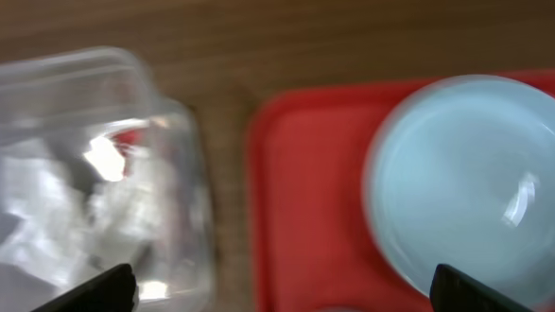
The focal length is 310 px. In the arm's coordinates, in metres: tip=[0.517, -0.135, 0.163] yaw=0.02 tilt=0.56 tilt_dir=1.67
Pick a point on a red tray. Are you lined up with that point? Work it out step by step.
Red tray: pixel (324, 272)
Where the gripper would land: (294, 230)
Gap right in the image ~ 0.026 m
Gap up in the image ~ -0.035 m
Image right, in the arm's axes = (cos(yaw), sin(yaw)) = (cos(0.02), sin(0.02)) = (1.000, 0.020)
Image up, in the arm's axes = (-sin(yaw), cos(yaw)) = (-0.020, 1.000)
Move = gap right * image right + gap up * image up = 0.026 * (1.000, 0.020) + (-0.035) * (-0.020, 1.000) = (0.027, -0.034) m
Goal = tip + move = (0.517, -0.135) + (0.027, -0.034) = (0.544, -0.169) m
Length of the move = sqrt(0.027**2 + (-0.034)**2) = 0.043 m
Lined up (within 0.02 m)? 0.043 >= 0.02, so no
